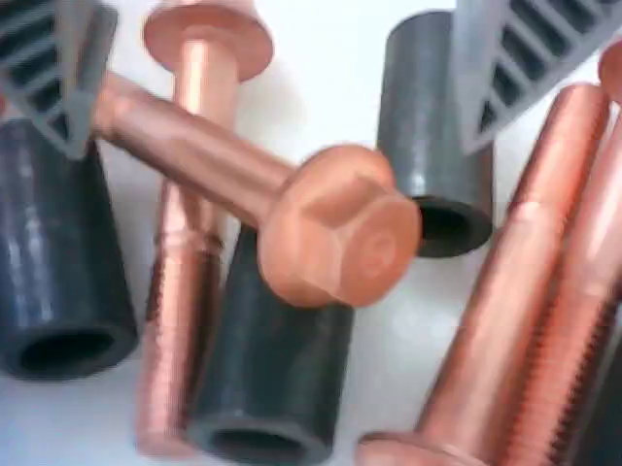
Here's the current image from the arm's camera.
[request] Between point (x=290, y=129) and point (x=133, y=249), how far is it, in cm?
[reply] ~8.5 centimetres.
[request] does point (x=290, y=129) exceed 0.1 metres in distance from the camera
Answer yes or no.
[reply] Yes.
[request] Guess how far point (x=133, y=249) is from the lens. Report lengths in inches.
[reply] ~7.4 inches.
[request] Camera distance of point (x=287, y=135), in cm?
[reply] ~19.5 centimetres.
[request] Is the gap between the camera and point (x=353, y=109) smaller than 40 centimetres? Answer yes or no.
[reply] Yes.
